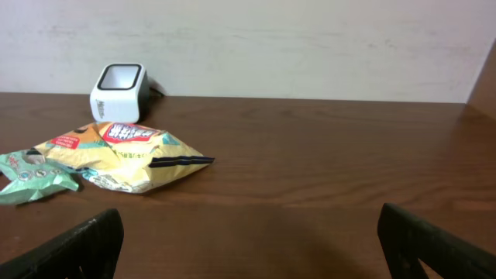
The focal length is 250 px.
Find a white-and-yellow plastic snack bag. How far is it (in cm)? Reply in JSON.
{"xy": [129, 157], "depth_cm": 32.6}
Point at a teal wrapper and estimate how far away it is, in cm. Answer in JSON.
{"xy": [40, 179], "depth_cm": 31.2}
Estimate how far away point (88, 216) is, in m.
0.302
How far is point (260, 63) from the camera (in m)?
0.572
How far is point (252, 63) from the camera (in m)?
0.572
